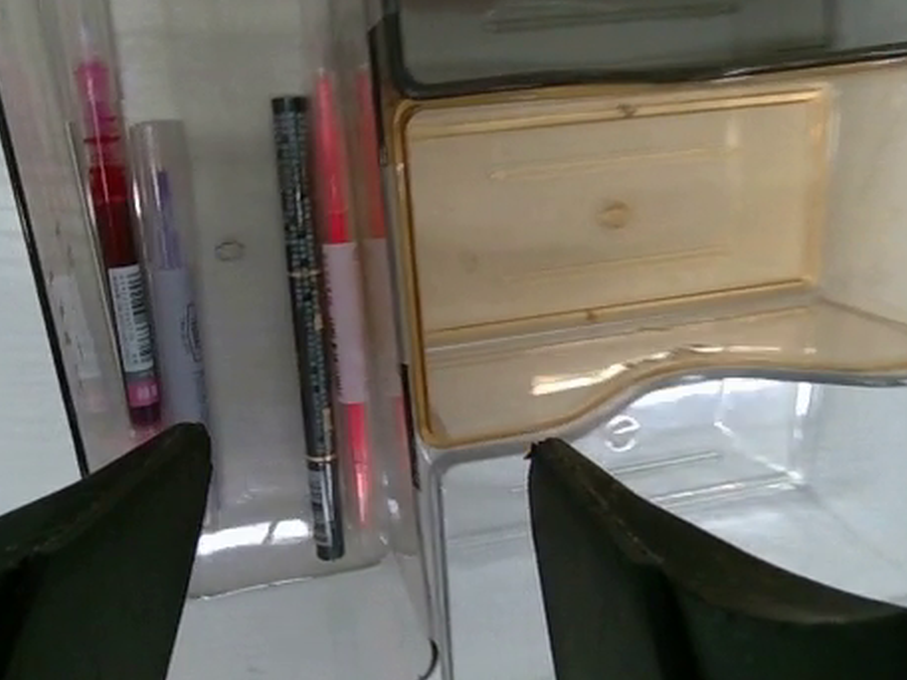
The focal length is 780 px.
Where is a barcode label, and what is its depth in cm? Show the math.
Pixel: (128, 293)
Edge pixels: (124, 266), (139, 370)
Span in the image = √((139 - 124)² + (370 - 266)²) = 105 px
Actual span ≈ 3.0 cm
Distance = focal length × actual span / span in the image = 780 × 3.0 / 105 = 22.3 cm
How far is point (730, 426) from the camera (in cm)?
27.6
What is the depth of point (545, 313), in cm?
25.0
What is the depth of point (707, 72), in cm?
19.2
